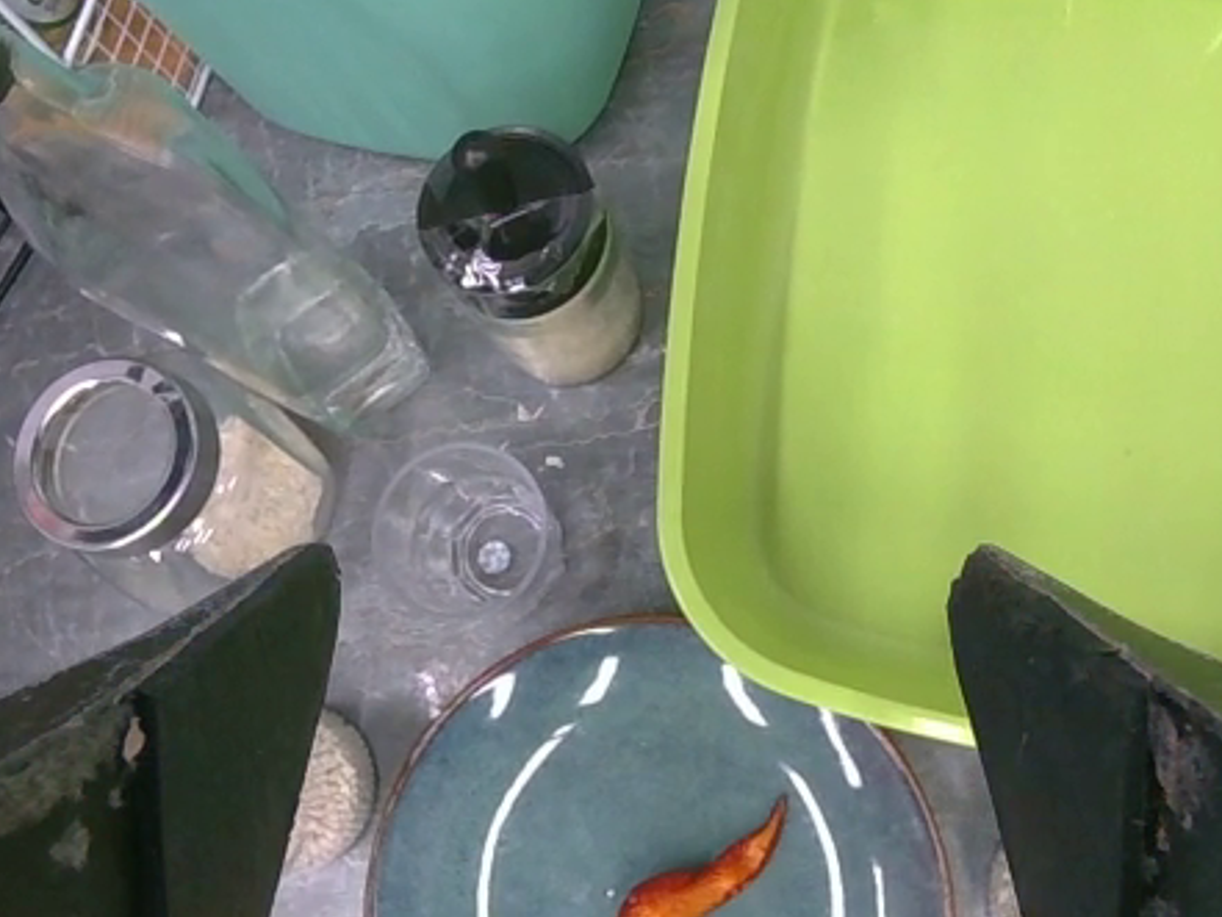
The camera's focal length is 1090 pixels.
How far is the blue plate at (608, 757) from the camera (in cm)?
40.5
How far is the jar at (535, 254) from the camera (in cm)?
36.1
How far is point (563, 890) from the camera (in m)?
0.408
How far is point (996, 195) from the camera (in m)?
0.454
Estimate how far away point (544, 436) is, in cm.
45.8
